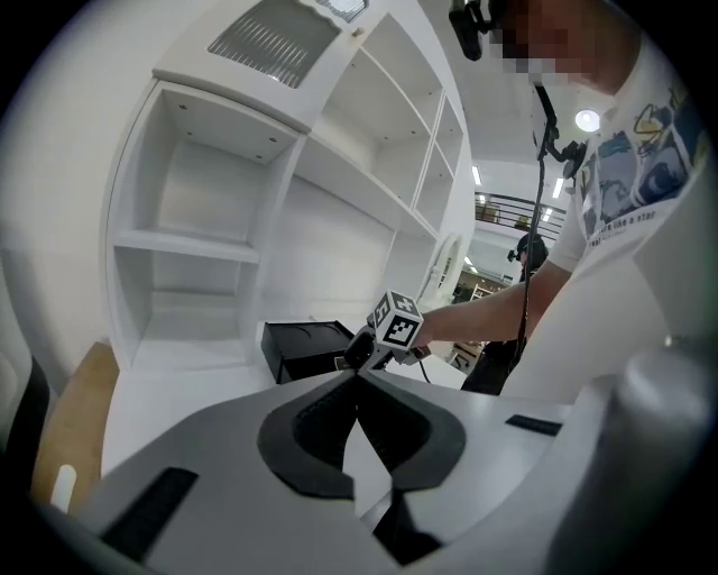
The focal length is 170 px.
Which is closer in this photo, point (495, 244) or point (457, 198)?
point (457, 198)

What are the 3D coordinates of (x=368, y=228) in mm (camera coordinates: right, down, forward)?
(59, -277, 759)

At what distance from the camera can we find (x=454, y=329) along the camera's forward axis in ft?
0.940

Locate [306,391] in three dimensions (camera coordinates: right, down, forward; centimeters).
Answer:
(-2.5, 5.2, 7.6)

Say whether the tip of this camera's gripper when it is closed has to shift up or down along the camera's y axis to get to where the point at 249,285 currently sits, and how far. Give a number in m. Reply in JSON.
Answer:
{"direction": "up", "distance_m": 0.059}

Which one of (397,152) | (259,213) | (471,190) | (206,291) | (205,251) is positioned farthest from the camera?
(471,190)

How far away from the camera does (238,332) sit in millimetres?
414

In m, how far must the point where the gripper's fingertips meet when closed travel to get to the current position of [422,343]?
0.254

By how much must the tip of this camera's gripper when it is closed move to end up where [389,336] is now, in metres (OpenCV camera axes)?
(0.049, 0.028, 0.167)

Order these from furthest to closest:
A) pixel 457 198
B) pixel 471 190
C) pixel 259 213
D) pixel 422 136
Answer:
pixel 471 190, pixel 457 198, pixel 422 136, pixel 259 213

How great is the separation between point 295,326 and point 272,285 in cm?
19.1

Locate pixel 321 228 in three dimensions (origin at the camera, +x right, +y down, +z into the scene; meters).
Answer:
(-0.128, -0.223, 0.605)

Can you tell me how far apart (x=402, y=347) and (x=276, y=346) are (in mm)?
258

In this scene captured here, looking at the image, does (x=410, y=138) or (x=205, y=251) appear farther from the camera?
(x=410, y=138)

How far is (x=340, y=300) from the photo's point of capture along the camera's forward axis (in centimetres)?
79.2

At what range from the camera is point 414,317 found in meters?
0.276

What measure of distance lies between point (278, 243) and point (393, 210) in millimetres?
407

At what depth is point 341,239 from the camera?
2.238 feet

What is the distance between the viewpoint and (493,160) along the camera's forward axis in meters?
3.095

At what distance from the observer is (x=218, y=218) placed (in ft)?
1.204

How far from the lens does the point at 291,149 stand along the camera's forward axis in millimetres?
254

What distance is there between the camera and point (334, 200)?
596 millimetres

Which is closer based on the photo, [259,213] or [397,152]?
[259,213]

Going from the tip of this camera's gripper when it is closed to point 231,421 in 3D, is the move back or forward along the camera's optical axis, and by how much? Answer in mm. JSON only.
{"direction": "back", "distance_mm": 65}

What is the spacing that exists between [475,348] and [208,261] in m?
1.614

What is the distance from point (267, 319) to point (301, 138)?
0.558 meters

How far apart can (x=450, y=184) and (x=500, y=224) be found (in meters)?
3.978
